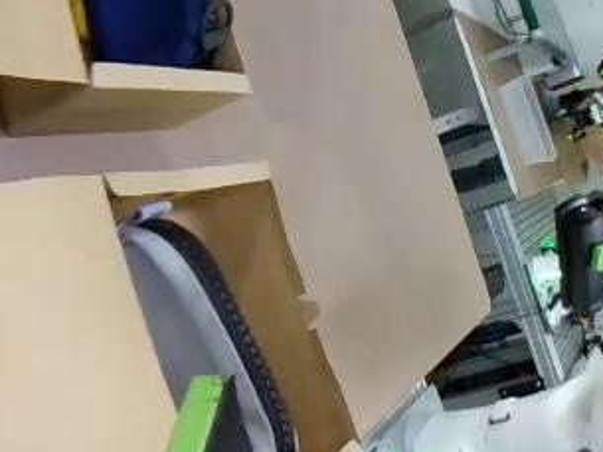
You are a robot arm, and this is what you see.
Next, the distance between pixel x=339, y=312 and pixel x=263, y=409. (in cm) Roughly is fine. 32 cm
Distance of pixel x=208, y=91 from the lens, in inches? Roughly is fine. 20 in
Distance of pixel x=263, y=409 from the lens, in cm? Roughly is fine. 45 cm
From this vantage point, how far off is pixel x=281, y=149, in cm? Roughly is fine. 76 cm
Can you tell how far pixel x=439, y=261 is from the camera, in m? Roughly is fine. 1.04 m
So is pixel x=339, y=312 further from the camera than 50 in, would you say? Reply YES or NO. NO
